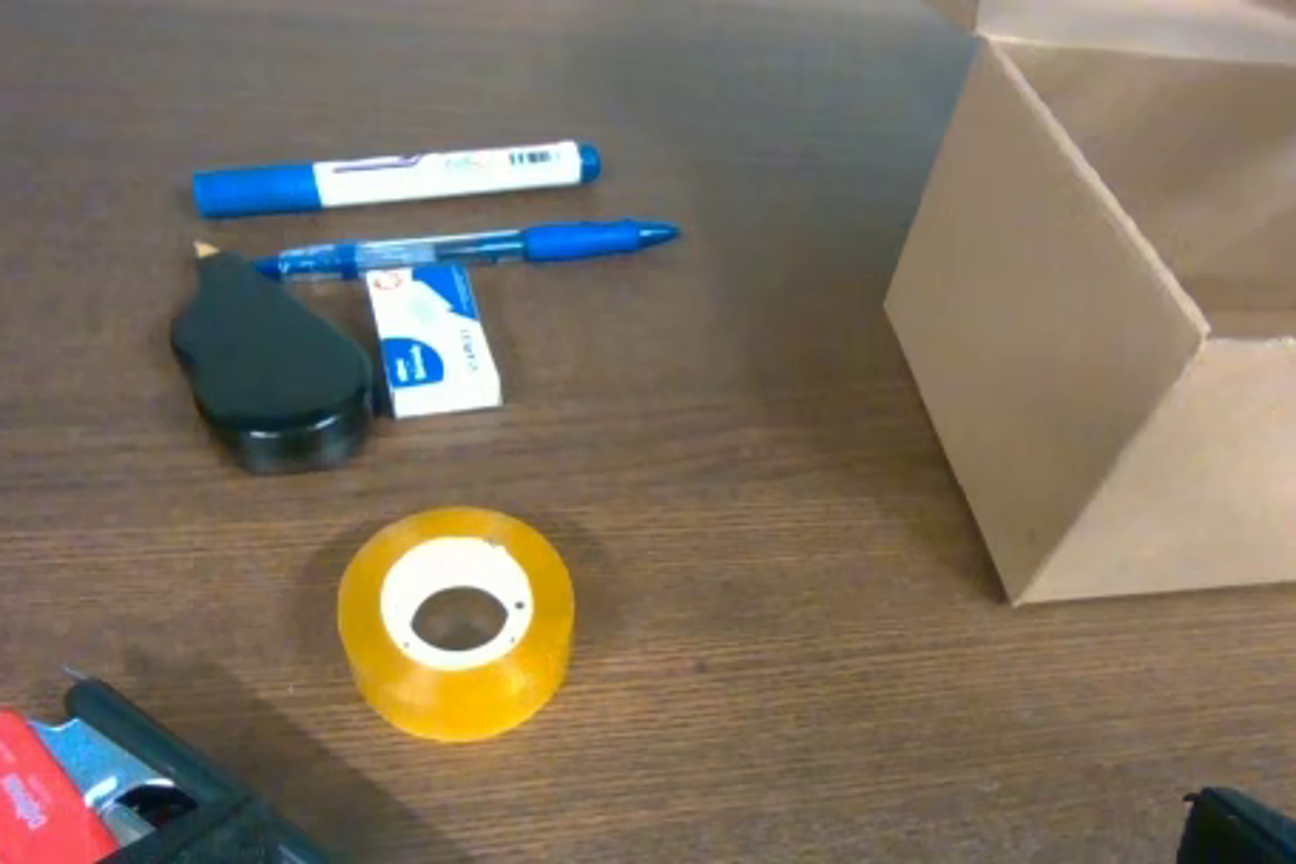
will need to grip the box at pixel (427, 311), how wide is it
2.9 cm
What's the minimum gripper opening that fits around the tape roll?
roughly 5.3 cm
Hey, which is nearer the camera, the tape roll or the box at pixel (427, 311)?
That's the tape roll.
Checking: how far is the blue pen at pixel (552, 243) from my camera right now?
Looks like 31.9 cm.
